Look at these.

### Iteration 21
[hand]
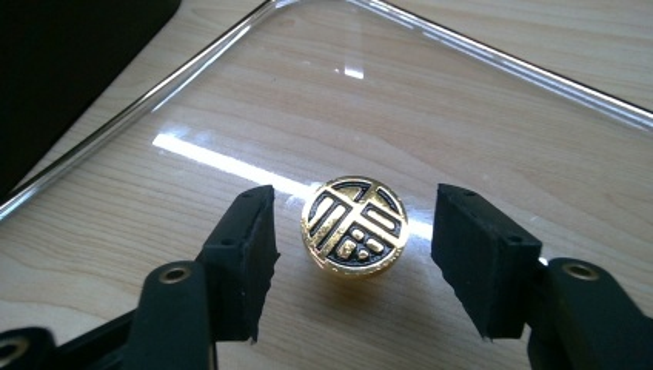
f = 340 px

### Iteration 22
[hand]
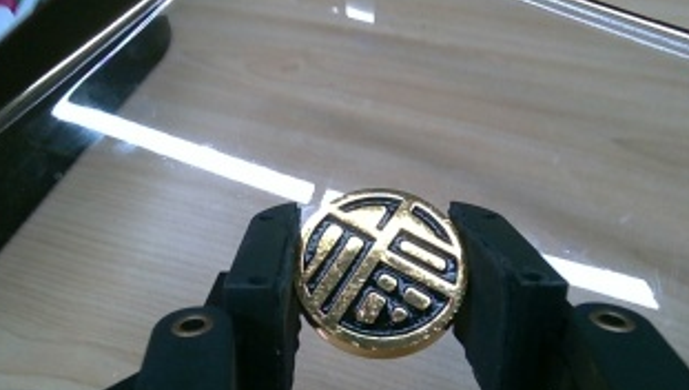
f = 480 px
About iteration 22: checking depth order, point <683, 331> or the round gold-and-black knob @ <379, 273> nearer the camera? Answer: The round gold-and-black knob @ <379, 273>.
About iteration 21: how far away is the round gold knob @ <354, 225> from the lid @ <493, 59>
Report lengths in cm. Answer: Approx. 12.5 centimeters.
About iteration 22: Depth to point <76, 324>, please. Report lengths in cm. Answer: Approx. 17.4 centimeters.
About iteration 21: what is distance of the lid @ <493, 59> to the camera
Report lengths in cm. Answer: Approx. 17.2 centimeters.
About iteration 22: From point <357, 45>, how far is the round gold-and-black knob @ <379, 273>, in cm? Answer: Approx. 19.5 centimeters.
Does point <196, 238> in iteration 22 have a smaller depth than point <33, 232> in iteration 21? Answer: No.
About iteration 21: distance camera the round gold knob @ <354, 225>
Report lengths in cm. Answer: Approx. 11.2 centimeters.
